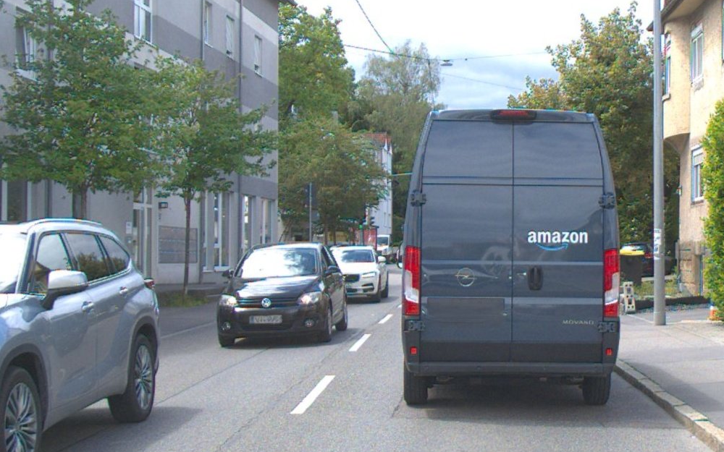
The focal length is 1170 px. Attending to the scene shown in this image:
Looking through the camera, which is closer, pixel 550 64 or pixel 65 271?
pixel 65 271

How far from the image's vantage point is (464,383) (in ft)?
36.7

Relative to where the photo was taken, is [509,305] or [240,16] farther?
[240,16]

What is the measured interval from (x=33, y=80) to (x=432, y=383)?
60.0 feet

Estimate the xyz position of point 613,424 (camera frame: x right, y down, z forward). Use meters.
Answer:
(2.24, 1.69, 10.24)

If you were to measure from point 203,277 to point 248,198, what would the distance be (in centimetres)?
641

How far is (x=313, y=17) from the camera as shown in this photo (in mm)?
74682

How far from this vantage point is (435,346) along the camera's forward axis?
34.1 feet

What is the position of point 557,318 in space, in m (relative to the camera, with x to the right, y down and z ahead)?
(1.73, 0.78, 10.29)

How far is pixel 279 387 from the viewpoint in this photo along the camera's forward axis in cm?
1296

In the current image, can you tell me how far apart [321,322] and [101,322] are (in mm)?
9016

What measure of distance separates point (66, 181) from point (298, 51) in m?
49.2

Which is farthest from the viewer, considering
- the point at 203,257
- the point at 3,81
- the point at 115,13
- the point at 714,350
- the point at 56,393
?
the point at 203,257

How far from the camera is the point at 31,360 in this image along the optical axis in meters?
8.28

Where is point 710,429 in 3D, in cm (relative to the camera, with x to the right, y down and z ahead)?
(283, 158, 925)

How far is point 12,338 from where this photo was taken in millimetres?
7802

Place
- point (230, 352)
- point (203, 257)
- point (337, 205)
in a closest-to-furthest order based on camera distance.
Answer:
point (230, 352) → point (203, 257) → point (337, 205)

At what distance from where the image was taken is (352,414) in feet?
35.3

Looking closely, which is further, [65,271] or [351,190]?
[351,190]

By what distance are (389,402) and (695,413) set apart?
3.20 meters

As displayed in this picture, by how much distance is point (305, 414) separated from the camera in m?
10.8

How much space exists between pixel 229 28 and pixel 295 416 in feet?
106

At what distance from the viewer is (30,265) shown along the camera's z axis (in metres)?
9.47
